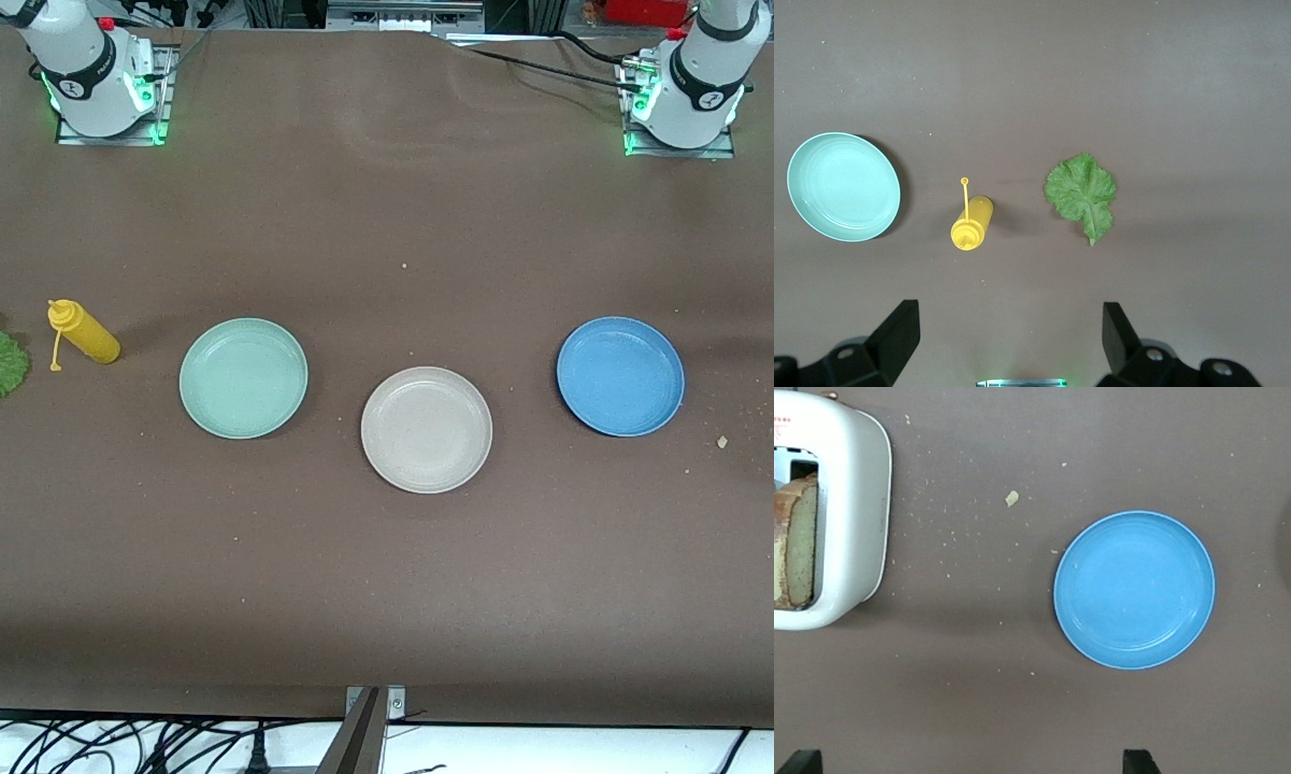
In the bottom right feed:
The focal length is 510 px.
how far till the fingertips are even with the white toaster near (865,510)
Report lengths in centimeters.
35.1 cm
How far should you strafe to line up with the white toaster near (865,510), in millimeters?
Left 131 mm
